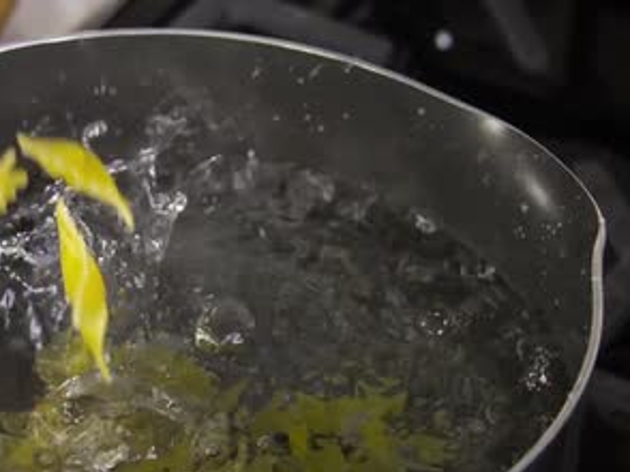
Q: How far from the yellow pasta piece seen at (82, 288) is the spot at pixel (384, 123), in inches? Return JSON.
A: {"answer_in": 3.1}
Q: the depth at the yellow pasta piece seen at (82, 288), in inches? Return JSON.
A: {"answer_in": 17.1}
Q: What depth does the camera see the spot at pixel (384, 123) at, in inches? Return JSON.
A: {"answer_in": 17.7}
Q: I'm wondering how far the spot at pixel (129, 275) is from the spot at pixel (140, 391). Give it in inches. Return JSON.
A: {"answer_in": 1.6}
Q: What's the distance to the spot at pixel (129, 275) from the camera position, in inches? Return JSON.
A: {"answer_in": 18.3}
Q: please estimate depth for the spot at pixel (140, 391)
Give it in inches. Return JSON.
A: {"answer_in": 17.0}
